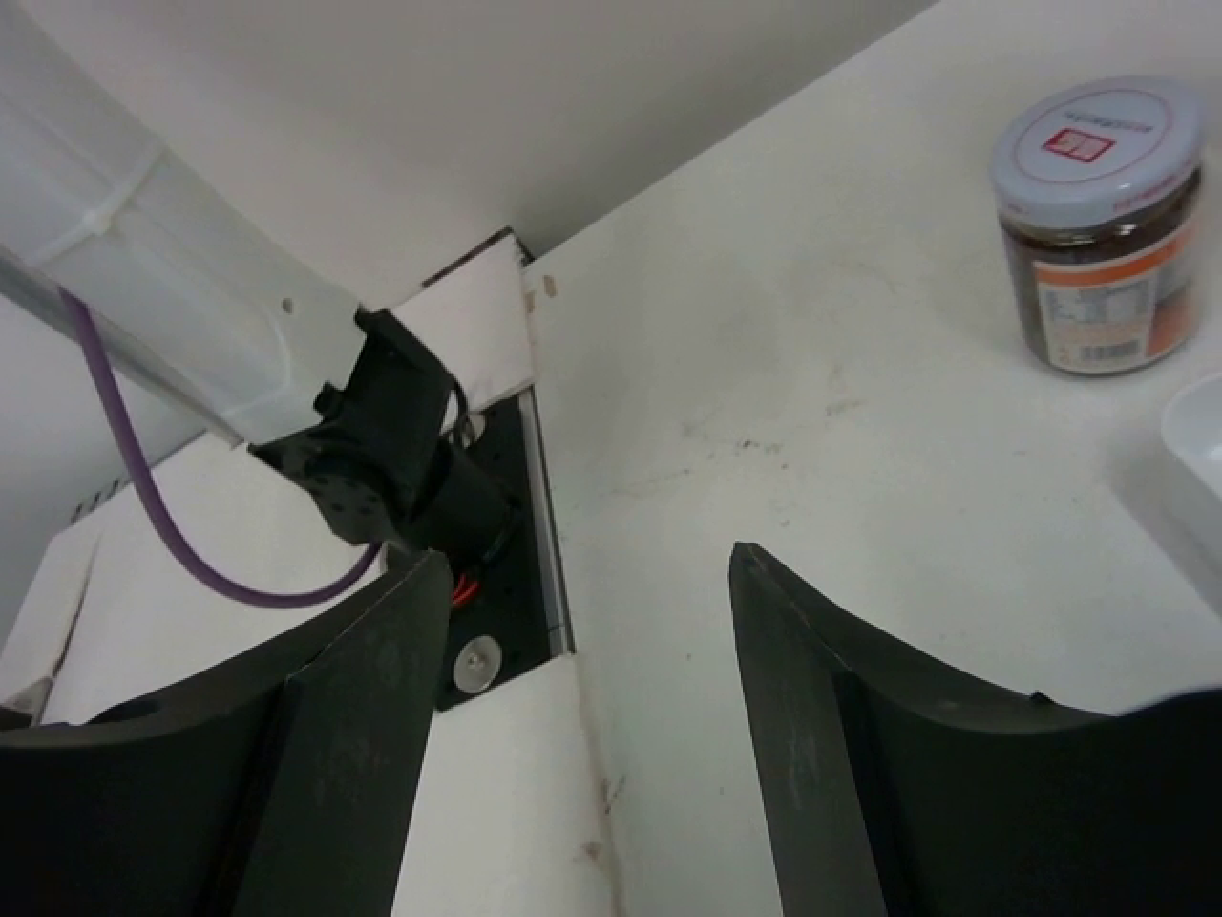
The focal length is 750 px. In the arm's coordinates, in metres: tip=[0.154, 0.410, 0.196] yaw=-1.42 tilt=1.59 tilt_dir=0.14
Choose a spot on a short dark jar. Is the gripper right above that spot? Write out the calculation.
Short dark jar: pixel (1102, 220)
Spot straight below the gripper: (845, 803)
Error right in the picture ≈ 0.140 m
Error up in the picture ≈ 0.131 m
Picture right, in the arm's axes = (cos(yaw), sin(yaw)) = (cos(-1.42), sin(-1.42)) = (0.150, -0.989)
Picture up, in the arm's axes = (-sin(yaw), cos(yaw)) = (0.989, 0.150)
Move = error right · picture right + error up · picture up = 0.140 · (0.150, -0.989) + 0.131 · (0.989, 0.150) = (0.151, -0.119) m
New position = tip + move = (0.154, 0.410) + (0.151, -0.119) = (0.305, 0.291) m
Distance to move = √(0.151² + (-0.119)²) = 0.192 m
Lined up (within 0.02 m)? 0.192 ≥ 0.02, so no
